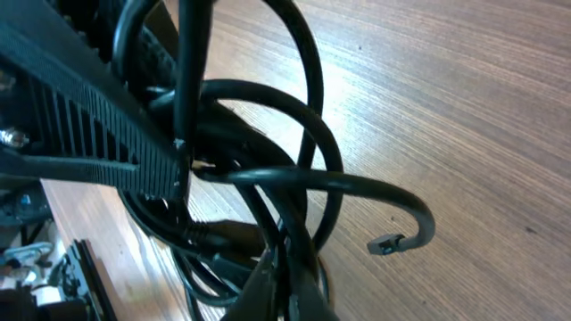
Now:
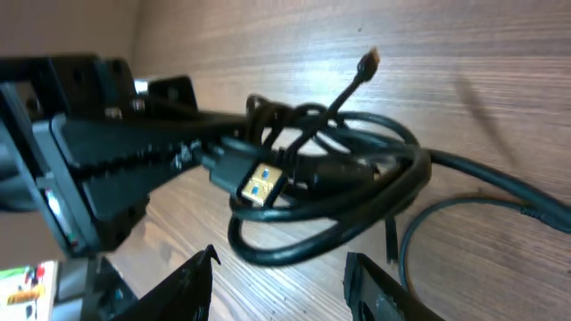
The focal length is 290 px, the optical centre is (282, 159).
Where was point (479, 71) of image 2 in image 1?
[433, 125]
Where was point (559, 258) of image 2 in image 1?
[423, 289]
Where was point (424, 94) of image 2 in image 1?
[385, 125]
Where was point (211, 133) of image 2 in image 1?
moved
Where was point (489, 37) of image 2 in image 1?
[452, 102]
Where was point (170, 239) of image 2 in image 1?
hidden
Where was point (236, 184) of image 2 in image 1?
moved
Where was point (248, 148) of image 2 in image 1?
moved
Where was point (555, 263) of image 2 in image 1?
[418, 292]
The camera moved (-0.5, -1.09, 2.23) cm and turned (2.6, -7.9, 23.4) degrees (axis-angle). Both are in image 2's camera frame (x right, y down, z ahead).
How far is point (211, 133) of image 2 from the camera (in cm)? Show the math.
Same point in image 1: it moved, so can't triangulate
Depth by eye ~ 13.4 cm
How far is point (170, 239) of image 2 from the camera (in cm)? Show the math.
Same point in image 1: hidden, so can't triangulate
Depth by eye ~ 58.3 cm
